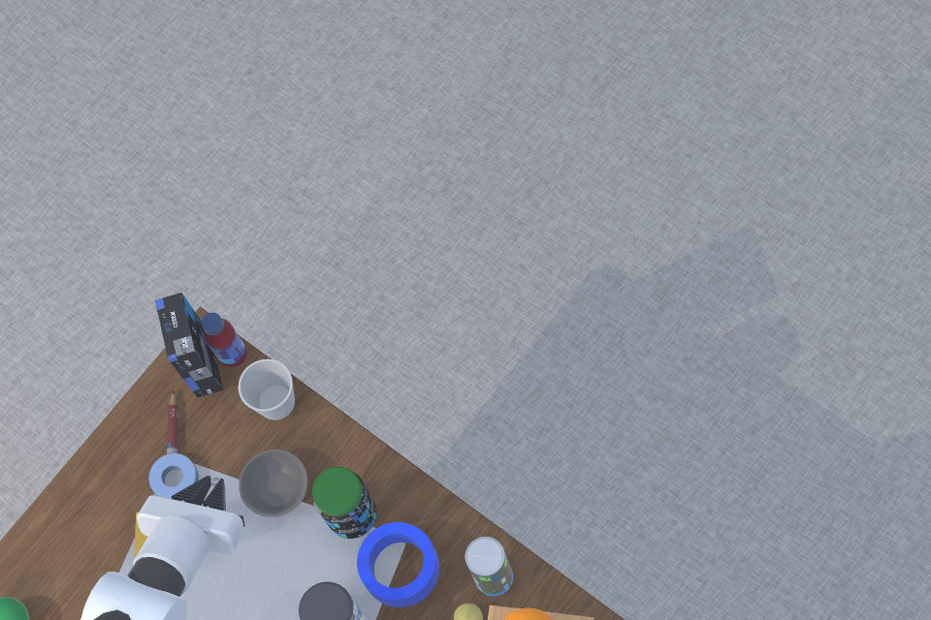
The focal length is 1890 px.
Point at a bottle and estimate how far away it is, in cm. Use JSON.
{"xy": [223, 340], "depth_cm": 270.0}
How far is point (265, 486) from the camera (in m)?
2.714
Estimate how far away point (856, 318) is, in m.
3.385
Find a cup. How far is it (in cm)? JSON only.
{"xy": [268, 388], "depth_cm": 276.8}
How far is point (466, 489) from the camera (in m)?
3.351
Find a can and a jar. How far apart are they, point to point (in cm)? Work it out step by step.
Can: at (489, 566), depth ≈ 250.3 cm
Jar: at (344, 502), depth ≈ 256.2 cm
Gap in the image plane ≈ 21.0 cm
Depth gap = 256.2 - 250.3 = 5.9 cm
Straight-line distance = sqrt(gap in the image plane^2 + depth gap^2) = sqrt(21.0^2 + 5.9^2) = 21.8 cm
